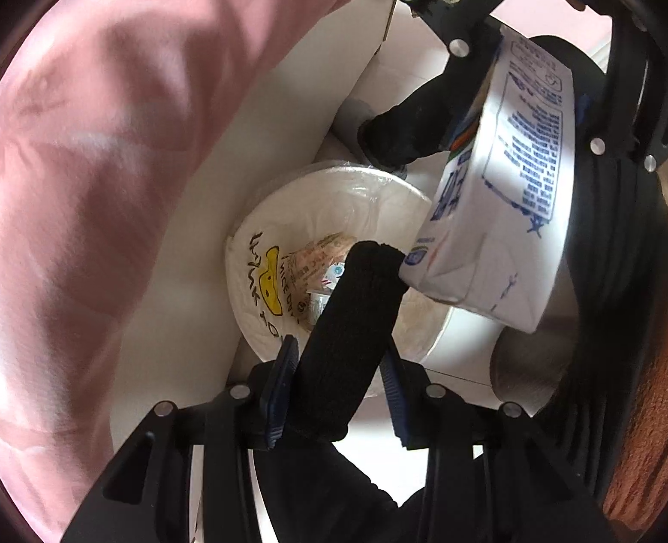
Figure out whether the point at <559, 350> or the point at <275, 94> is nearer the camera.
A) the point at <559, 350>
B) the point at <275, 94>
B
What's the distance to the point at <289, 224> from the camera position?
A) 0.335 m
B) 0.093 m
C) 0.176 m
A
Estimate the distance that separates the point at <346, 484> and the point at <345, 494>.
0.016 m
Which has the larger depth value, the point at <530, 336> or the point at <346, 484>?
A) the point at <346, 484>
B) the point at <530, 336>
B
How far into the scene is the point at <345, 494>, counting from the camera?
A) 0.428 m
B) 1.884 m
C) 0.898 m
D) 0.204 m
D
